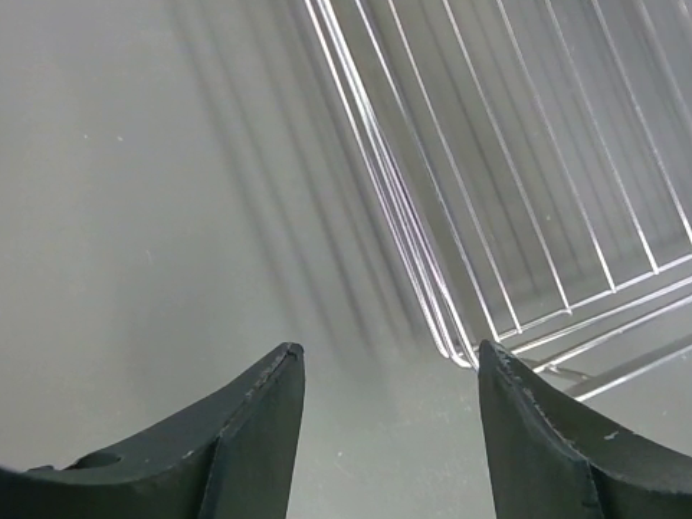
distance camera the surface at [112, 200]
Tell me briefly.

I'd estimate 0.26 m.

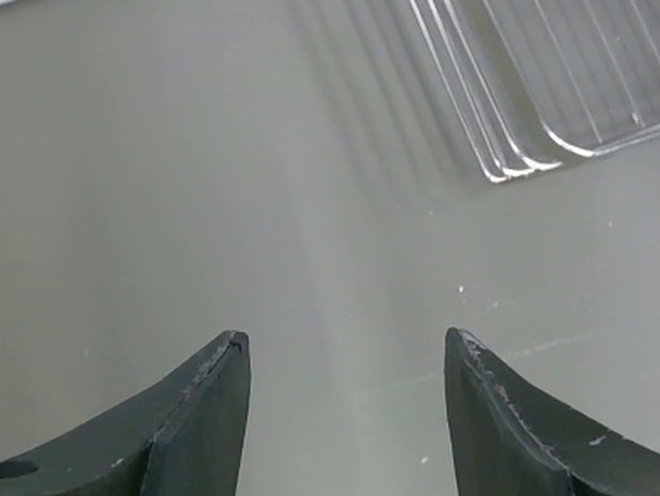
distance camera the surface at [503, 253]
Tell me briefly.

I'd estimate 0.37 m.

